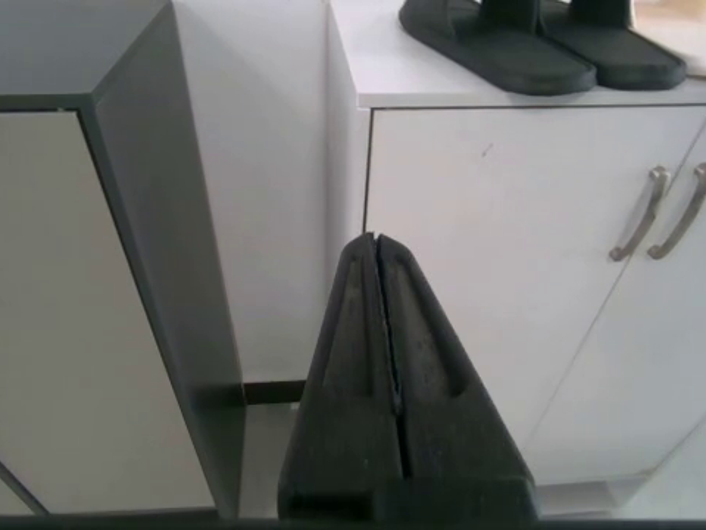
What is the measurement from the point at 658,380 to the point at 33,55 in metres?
0.710

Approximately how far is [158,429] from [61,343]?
0.169 meters

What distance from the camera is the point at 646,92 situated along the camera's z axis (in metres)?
0.326

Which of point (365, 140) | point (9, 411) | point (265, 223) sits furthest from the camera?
point (265, 223)

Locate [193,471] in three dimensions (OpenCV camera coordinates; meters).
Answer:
(-0.209, 0.271, 0.616)

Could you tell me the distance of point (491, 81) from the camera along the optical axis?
317mm

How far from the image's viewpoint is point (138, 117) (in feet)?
1.207

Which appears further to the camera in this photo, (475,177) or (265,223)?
(265,223)

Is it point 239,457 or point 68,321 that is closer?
point 68,321

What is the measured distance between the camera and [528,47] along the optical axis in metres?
0.333

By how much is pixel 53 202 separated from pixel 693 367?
679 millimetres

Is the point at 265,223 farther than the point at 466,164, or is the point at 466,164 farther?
the point at 265,223

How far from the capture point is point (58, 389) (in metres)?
0.466

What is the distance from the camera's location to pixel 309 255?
28.15 inches

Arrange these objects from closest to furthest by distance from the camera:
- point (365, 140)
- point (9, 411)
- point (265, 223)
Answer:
point (365, 140)
point (9, 411)
point (265, 223)

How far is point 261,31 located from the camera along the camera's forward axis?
49.4 centimetres

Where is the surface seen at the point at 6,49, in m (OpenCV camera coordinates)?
(-0.252, -0.157, 0.340)

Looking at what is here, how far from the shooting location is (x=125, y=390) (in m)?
0.480

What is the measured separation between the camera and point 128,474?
1.972 ft

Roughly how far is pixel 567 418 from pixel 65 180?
0.623 metres

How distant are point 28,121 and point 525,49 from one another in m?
0.326

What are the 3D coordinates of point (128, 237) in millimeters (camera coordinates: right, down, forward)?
(-169, -20, 356)

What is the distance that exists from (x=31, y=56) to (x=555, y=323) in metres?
0.501
